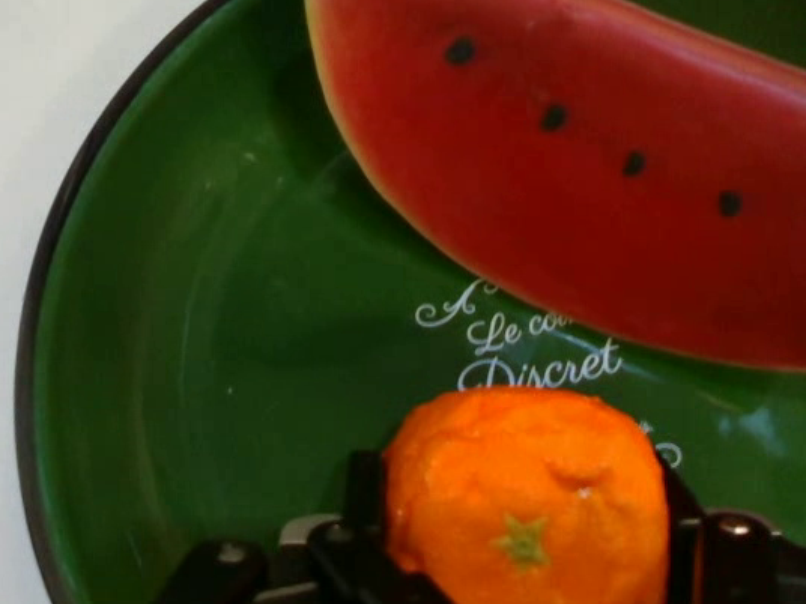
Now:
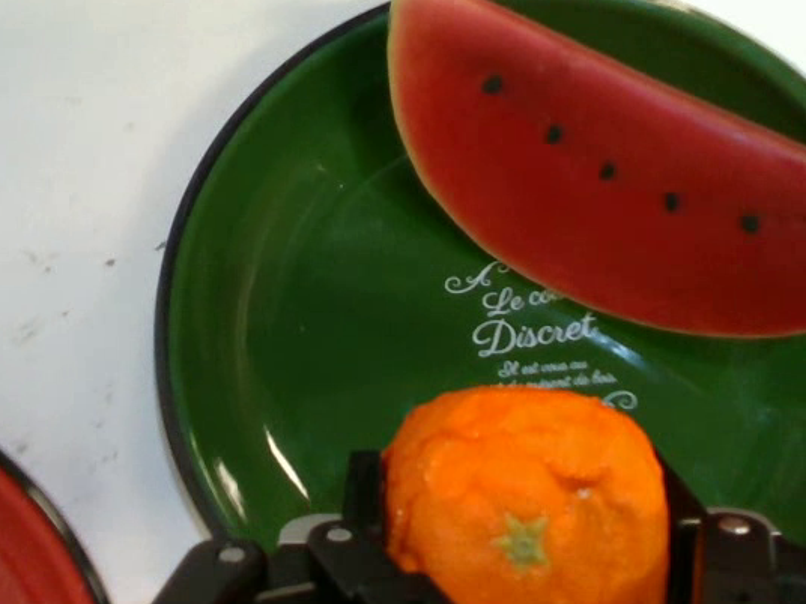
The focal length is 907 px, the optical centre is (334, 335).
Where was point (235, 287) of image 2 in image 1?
[131, 346]
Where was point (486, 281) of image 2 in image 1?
[469, 307]
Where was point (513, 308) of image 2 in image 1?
[508, 341]
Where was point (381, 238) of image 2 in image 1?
[324, 259]
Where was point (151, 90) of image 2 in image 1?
[2, 81]
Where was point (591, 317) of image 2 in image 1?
[612, 347]
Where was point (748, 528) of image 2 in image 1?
on the gripper
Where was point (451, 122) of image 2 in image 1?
[405, 106]
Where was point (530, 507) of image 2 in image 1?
moved
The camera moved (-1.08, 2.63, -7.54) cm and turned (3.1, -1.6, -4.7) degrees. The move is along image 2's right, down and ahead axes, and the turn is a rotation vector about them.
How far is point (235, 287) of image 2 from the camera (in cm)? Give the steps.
Same point in image 1: (131, 346)
Lens distortion: small
Without the rotation = (131, 346) rotated by (-3.1, 1.6, 4.7) degrees = (155, 379)
Shift in y = 379 - 287 = 92 px
Pixels from centre = 379 - 335 = 44 px
Depth = (focal length × move down - pixels from centre × move ahead) / shift = (907 × 2.63 - 44 × (-7.54)) / 92 = (2385.41 - (-331.76)) / 92 = 2717.17 / 92 = 29.5 cm
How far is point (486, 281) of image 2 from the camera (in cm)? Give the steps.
Same point in image 1: (469, 307)
Lens distortion: small
Without the rotation = (469, 307) rotated by (-3.1, 1.6, 4.7) degrees = (495, 368)
Shift in y = 368 - 281 = 87 px
Pixels from centre = 368 - 335 = 33 px
Depth = (focal length × move down - pixels from centre × move ahead) / shift = (907 × 2.63 - 33 × (-7.54)) / 87 = (2385.41 - (-248.82)) / 87 = 2634.23 / 87 = 30.3 cm
